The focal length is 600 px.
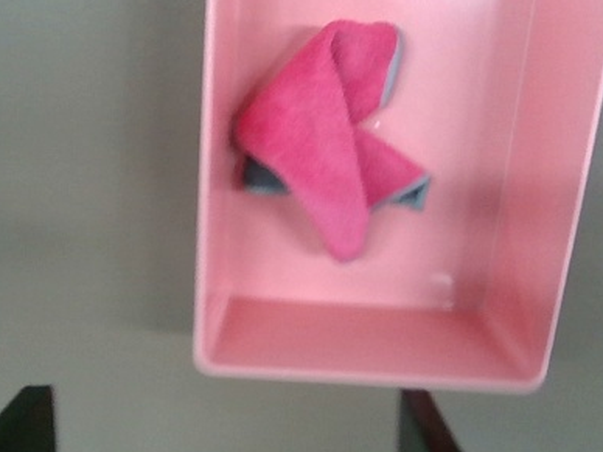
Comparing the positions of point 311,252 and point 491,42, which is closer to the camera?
point 491,42

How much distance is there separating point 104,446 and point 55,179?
0.247 meters

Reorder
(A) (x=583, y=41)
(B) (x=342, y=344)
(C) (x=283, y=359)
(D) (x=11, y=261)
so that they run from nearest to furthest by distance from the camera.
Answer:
(A) (x=583, y=41) < (C) (x=283, y=359) < (B) (x=342, y=344) < (D) (x=11, y=261)

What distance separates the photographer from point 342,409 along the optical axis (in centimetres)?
54.0

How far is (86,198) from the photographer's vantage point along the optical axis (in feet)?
1.543

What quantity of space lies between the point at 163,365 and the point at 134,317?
5.1 centimetres

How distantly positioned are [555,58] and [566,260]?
137mm

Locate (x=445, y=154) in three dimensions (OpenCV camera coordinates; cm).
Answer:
(11.1, -5.6, 47.1)

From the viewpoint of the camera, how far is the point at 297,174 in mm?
433

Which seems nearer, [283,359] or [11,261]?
[283,359]

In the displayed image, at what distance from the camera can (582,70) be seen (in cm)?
37.9

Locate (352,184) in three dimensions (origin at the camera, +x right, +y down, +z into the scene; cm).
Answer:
(3.6, -3.1, 44.0)

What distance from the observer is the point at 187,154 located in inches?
18.28

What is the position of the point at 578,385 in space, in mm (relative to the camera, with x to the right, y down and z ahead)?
(240, 138, 541)

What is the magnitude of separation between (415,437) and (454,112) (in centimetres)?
36.5

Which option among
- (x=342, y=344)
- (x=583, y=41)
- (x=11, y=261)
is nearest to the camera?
(x=583, y=41)

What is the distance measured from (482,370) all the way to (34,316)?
1.174 feet

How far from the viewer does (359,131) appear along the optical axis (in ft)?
1.512

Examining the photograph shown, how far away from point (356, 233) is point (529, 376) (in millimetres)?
153

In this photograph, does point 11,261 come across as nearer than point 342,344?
No

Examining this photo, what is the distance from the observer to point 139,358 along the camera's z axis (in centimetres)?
51.6

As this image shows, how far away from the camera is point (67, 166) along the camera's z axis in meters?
0.462

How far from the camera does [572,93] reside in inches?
15.36
